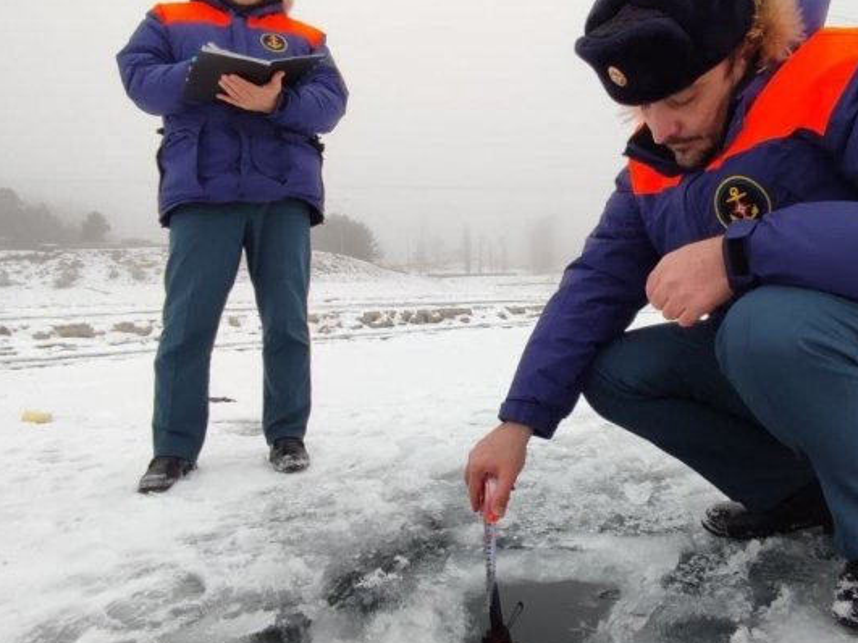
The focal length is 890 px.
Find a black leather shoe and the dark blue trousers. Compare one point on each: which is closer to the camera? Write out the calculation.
Black leather shoe: pixel (773, 517), depth ≈ 166.3 cm
Dark blue trousers: pixel (799, 403), depth ≈ 128.5 cm
Comparison: 128.5 < 166.3
Closer: dark blue trousers
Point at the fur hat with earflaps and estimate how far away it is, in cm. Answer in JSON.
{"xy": [690, 10], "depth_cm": 128.2}
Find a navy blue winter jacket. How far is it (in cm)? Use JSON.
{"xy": [824, 210], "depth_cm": 124.0}
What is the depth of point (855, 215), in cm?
121.2
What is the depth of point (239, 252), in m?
2.312
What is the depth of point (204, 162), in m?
2.207
